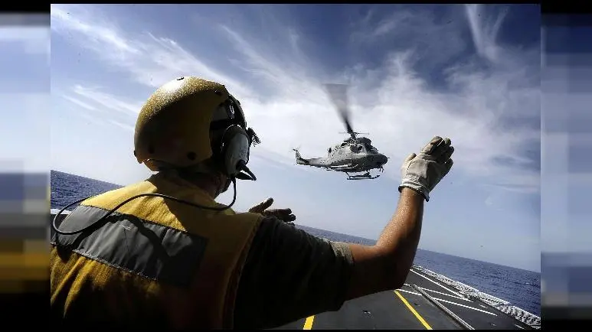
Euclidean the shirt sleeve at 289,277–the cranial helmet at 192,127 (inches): 15.5
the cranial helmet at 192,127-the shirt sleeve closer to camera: shirt sleeve
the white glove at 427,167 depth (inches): 35.3
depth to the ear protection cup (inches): 35.9
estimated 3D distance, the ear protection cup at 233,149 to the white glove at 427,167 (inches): 18.9
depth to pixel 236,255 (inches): 25.8
